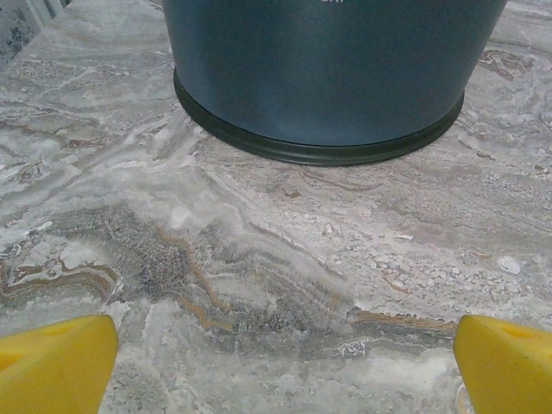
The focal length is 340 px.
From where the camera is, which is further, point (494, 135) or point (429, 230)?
point (494, 135)

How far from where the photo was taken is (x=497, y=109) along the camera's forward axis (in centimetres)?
25.4

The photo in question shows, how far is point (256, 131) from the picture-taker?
210mm

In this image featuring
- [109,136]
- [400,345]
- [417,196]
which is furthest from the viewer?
[109,136]

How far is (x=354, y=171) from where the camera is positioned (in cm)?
21.2

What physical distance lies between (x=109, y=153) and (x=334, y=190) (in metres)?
0.15

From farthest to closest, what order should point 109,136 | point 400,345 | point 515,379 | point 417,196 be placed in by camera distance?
point 109,136 > point 417,196 > point 400,345 > point 515,379

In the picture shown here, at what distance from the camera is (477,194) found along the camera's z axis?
0.20 meters

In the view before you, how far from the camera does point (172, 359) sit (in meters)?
0.14

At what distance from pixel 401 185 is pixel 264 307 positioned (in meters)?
0.11

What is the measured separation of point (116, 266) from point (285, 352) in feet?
0.31

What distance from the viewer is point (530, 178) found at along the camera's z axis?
211 mm

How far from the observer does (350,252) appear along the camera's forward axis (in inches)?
6.97

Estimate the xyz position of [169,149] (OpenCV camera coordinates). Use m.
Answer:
(-0.073, -0.038, 0.222)

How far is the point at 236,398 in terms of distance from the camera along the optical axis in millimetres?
135

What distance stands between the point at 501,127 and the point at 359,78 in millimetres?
138

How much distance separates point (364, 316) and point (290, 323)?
3.5cm

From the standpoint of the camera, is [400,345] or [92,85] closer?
[400,345]

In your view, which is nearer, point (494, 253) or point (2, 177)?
point (494, 253)

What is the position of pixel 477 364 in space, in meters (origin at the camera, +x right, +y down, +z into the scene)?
(0.049, 0.039, 0.082)

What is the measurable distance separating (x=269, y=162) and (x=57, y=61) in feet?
0.72

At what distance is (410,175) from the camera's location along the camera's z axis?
21.1cm

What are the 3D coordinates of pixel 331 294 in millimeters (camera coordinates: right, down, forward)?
(25, 42, 163)
